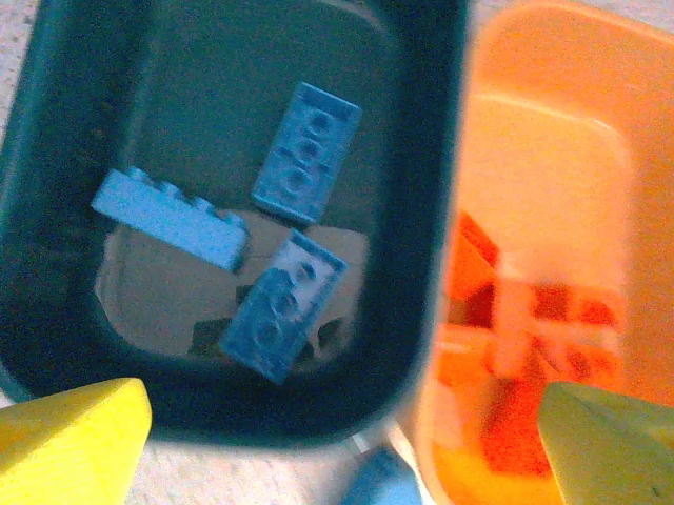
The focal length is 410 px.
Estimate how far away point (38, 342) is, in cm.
15.3
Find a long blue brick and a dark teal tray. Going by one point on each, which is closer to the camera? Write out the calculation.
Long blue brick: pixel (265, 337), depth ≈ 18.7 cm
Dark teal tray: pixel (166, 86), depth ≈ 21.4 cm
Comparison: 18.7 < 21.4
Closer to the camera: long blue brick
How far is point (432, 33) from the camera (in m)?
0.200
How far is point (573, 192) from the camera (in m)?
0.253
